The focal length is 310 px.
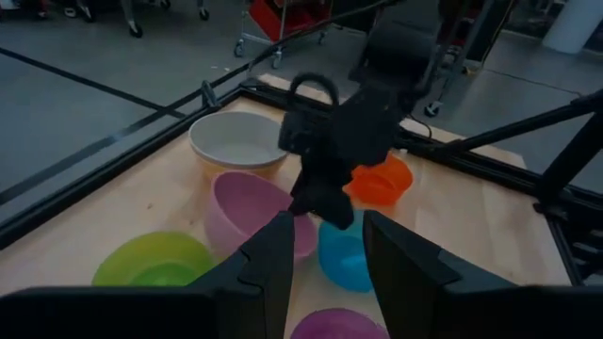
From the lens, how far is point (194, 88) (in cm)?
232.8

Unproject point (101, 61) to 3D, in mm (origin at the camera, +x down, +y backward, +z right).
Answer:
(-893, -2428, -1626)

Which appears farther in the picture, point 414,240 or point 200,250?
point 200,250

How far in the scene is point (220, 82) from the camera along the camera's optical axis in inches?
97.52

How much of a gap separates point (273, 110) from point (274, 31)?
2.350 metres

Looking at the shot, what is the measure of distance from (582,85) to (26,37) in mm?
5720

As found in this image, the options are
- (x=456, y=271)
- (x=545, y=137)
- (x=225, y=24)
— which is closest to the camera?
(x=456, y=271)

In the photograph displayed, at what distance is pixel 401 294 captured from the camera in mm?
75

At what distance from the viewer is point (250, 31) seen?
10.050 feet

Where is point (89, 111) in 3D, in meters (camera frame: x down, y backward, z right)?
(-0.382, -1.888, -1.341)

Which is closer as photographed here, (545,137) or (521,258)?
(521,258)

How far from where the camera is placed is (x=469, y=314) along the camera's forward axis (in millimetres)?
50

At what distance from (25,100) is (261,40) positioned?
6.138 feet

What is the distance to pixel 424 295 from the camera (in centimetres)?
6.5

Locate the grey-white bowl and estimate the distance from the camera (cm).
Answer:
(236, 139), 56.2 cm

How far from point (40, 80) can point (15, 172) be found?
1.016 metres

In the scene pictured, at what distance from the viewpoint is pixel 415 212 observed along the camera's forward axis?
0.536 meters

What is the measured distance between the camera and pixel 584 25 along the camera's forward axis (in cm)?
396.4
